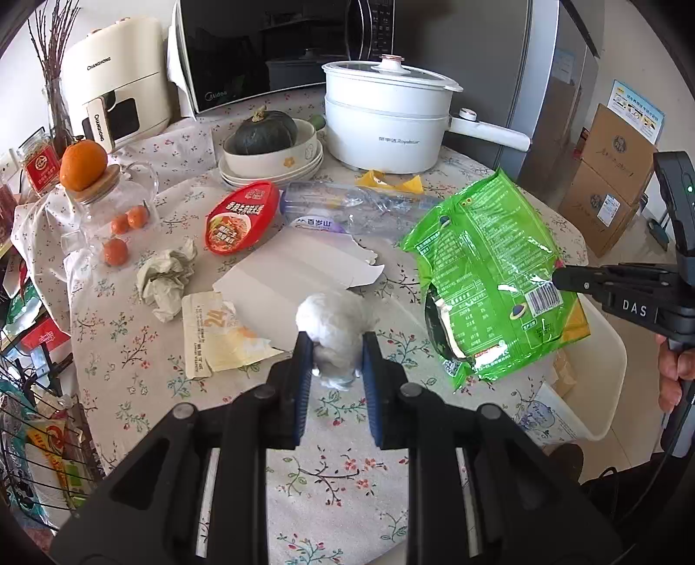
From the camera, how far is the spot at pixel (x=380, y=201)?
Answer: 30.8 centimeters
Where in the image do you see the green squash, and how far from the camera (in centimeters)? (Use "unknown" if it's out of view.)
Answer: (x=268, y=144), 34.4 centimeters
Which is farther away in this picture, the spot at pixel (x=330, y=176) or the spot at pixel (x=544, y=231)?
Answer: the spot at pixel (x=330, y=176)
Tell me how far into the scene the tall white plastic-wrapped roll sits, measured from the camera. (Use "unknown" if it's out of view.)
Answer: unknown
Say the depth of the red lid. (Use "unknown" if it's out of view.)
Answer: 31.9 centimeters
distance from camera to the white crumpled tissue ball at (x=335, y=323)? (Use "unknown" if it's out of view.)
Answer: 10.9 centimeters
